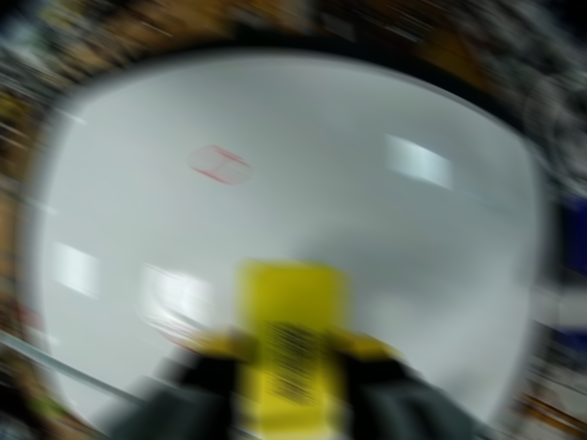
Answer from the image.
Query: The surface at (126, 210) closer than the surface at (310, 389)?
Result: no
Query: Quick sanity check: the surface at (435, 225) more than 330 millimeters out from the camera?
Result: no
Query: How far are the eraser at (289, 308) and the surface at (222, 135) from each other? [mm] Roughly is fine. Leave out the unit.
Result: 167
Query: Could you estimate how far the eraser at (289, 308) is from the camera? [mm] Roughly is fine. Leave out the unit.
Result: 98
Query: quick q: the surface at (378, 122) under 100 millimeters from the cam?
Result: no
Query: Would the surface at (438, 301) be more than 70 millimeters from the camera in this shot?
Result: yes
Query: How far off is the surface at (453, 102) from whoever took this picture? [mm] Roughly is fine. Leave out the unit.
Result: 208
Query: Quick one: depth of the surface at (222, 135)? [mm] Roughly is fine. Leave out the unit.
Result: 193
